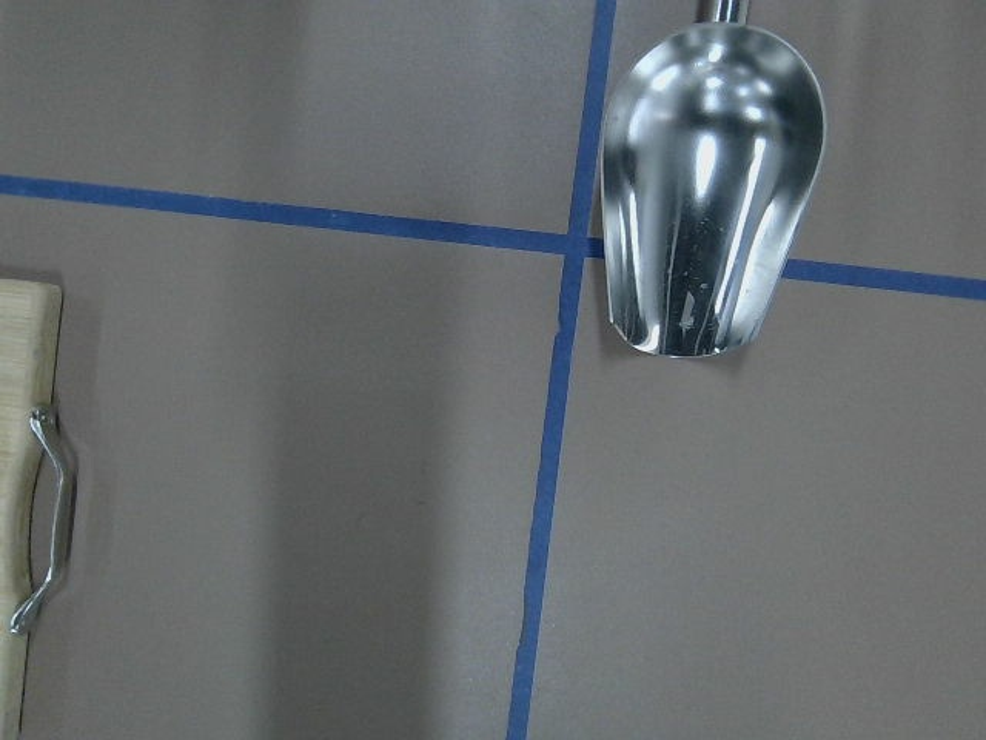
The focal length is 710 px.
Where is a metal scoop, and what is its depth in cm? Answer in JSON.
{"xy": [714, 134], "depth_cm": 31.4}
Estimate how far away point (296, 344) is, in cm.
36.6
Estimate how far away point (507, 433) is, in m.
0.362
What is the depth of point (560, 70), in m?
0.357
